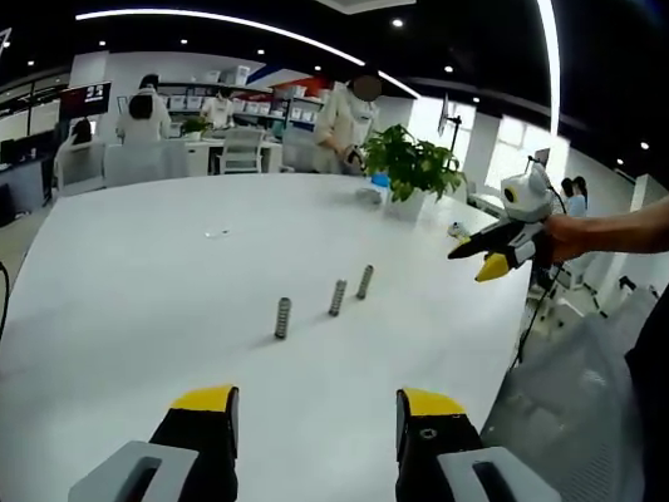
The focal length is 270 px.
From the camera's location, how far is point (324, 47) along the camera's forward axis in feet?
12.76

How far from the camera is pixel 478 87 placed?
3.88 meters

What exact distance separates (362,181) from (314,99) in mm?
4750

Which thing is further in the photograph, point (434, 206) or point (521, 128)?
point (521, 128)

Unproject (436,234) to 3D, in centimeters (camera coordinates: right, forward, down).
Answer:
(35.7, 88.7, -6.3)

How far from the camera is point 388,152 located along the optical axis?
0.87m

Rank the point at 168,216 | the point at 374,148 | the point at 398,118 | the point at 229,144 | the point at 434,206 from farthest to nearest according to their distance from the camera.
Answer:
the point at 398,118 → the point at 229,144 → the point at 434,206 → the point at 374,148 → the point at 168,216

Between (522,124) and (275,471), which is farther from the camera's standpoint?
(522,124)

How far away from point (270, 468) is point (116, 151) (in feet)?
4.07

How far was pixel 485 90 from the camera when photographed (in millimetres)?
3819

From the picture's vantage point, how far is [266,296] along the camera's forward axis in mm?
384

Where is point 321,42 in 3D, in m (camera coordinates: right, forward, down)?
(-0.172, 3.778, -3.871)

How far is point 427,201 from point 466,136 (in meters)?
4.73

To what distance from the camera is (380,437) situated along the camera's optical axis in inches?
8.35

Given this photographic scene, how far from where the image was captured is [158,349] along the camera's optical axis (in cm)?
24.2

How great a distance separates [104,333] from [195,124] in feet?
11.84

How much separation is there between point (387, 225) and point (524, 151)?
5219 mm

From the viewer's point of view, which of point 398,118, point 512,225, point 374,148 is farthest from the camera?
point 398,118

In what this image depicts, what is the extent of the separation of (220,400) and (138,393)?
0.20 meters

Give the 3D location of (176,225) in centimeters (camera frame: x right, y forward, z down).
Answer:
(-36.7, 54.0, -6.5)

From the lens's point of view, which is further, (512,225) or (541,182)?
(512,225)

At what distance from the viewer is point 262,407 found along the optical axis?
0.22 metres

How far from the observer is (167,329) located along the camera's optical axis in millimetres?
274
